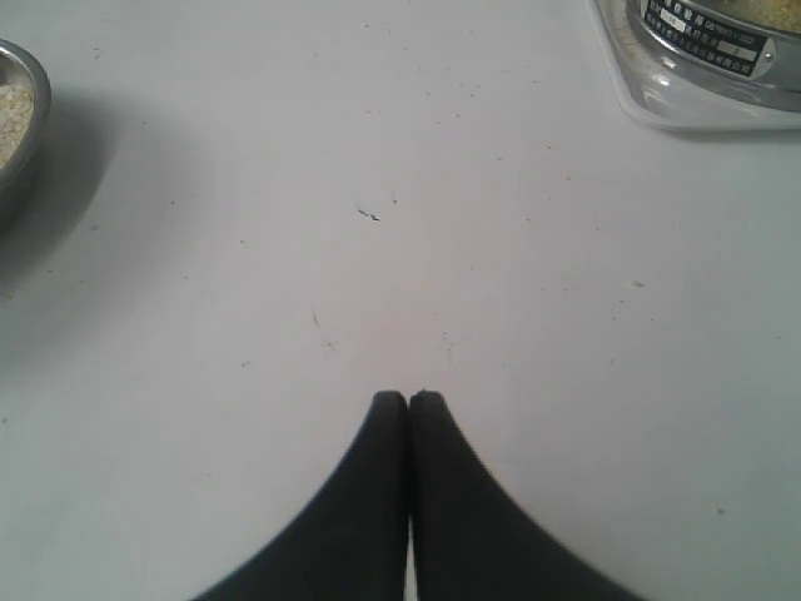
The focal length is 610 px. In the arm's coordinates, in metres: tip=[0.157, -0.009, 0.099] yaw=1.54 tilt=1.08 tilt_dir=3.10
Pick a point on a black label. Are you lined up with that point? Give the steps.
Black label: pixel (724, 46)
Spot straight below the gripper: (401, 589)
Error right in the image ≈ 0.181 m
Error up in the image ≈ 0.268 m
Image right, in the arm's axes = (cos(yaw), sin(yaw)) = (cos(1.54), sin(1.54)) = (0.031, 1.000)
Image up, in the arm's axes = (-sin(yaw), cos(yaw)) = (-1.000, 0.031)
Move = error right × image right + error up × image up = 0.181 × (0.031, 1.000) + 0.268 × (-1.000, 0.031) = (-0.262, 0.189) m
Target = tip + move = (0.157, -0.009) + (-0.262, 0.189) = (-0.105, 0.180) m
Distance to move = √((-0.262)² + 0.189²) = 0.323 m
Lined up (within 0.02 m)? 0.323 ≥ 0.02, so no
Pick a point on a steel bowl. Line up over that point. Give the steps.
Steel bowl: pixel (20, 69)
Spot straight below the gripper: (401, 589)
Error right in the image ≈ -0.217 m
Error up in the image ≈ 0.267 m
Image right, in the arm's axes = (cos(yaw), sin(yaw)) = (cos(1.54), sin(1.54)) = (0.031, 1.000)
Image up, in the arm's axes = (-sin(yaw), cos(yaw)) = (-1.000, 0.031)
Move = error right × image right + error up × image up = -0.217 × (0.031, 1.000) + 0.267 × (-1.000, 0.031) = (-0.274, -0.209) m
Target = tip + move = (0.157, -0.009) + (-0.274, -0.209) = (-0.117, -0.218) m
Distance to move = √((-0.274)² + (-0.209)²) = 0.345 m
Lined up to begin with (within 0.02 m)? 0.345 ≥ 0.02, so no
